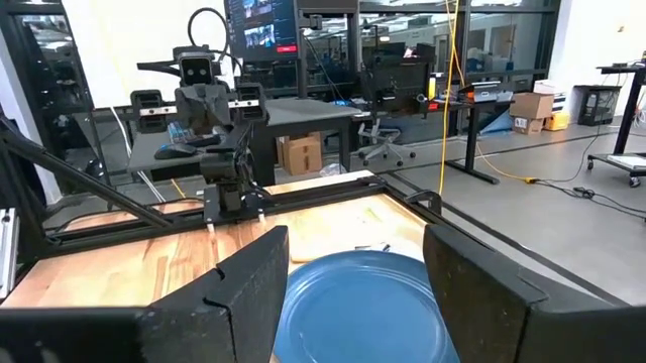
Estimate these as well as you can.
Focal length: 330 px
hand-frame displacement to the glossy plate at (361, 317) (cm):
right by 3; down by 26; forward by 24
